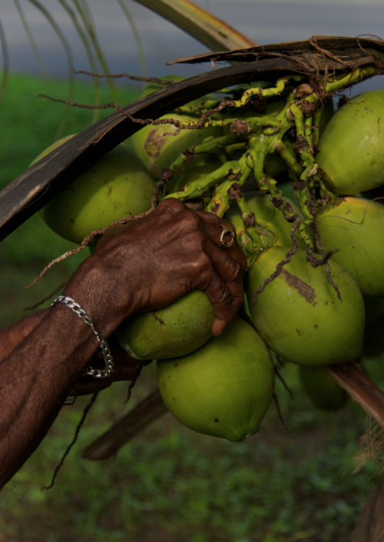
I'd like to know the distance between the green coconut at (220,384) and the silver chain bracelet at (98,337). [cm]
about 12.9 cm
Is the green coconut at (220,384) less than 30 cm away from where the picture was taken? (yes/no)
no
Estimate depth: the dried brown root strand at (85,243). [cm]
about 65.3 cm
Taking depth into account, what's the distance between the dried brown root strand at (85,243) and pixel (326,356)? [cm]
about 24.1 cm
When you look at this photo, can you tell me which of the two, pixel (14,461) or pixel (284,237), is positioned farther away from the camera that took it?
pixel (284,237)
